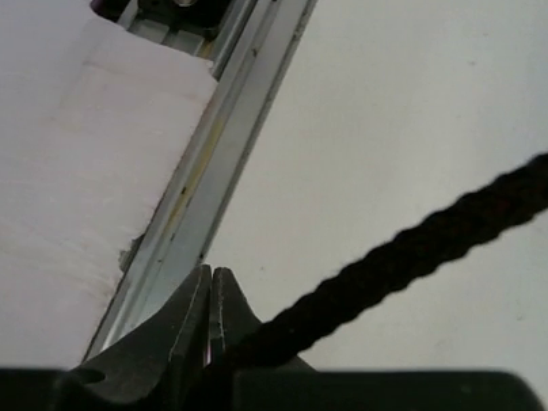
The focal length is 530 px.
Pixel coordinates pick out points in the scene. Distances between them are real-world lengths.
dist point (400, 333) to point (541, 301): 0.097 m
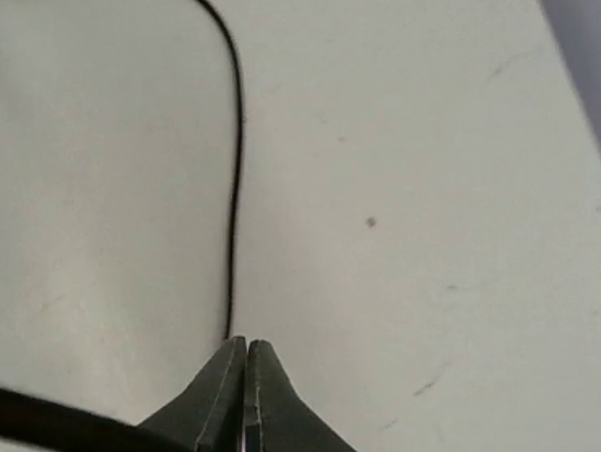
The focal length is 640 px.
dist point (458, 269) to point (400, 399): 0.093 m
